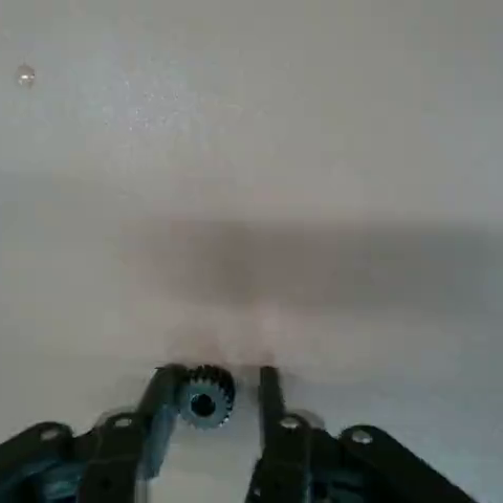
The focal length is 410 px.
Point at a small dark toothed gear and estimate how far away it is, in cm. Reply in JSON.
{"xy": [208, 390], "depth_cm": 14.3}
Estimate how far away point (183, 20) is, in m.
0.140
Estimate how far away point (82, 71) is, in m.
0.146
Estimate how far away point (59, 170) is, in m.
0.153
